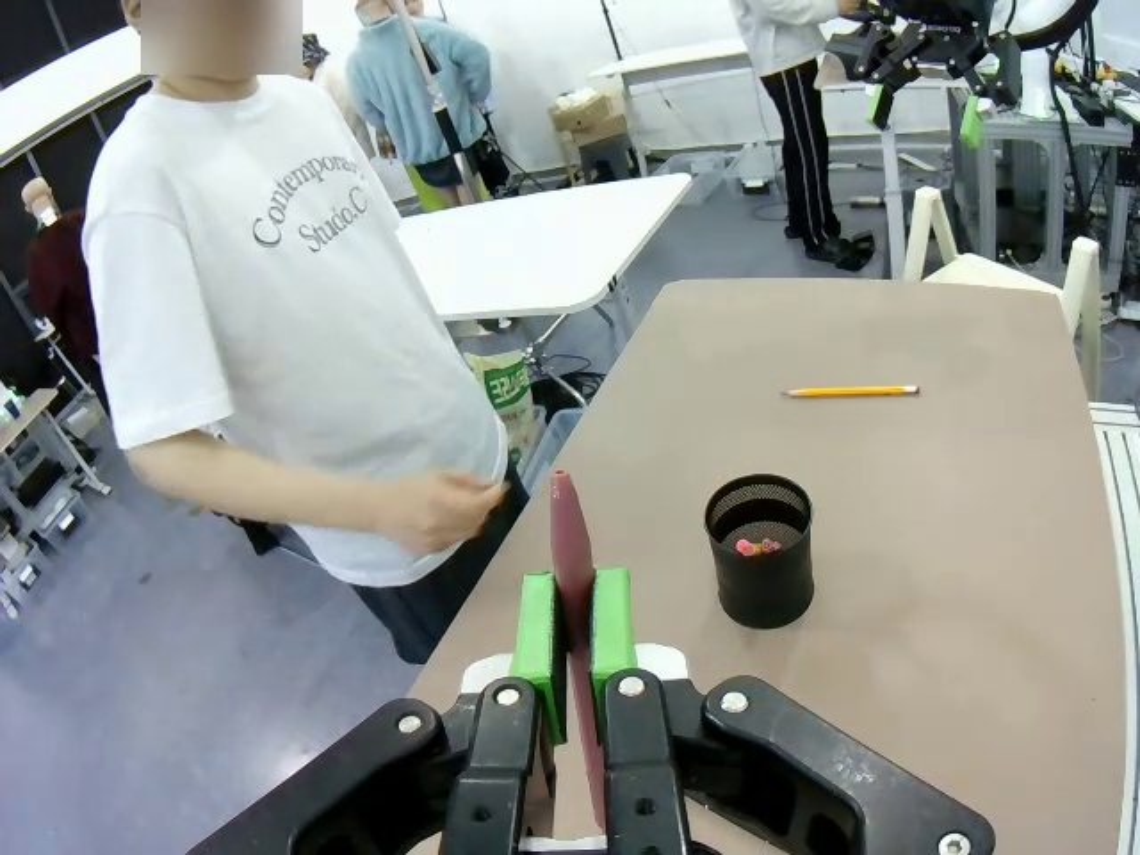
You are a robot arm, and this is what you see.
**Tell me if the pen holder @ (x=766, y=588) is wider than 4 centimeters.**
Yep

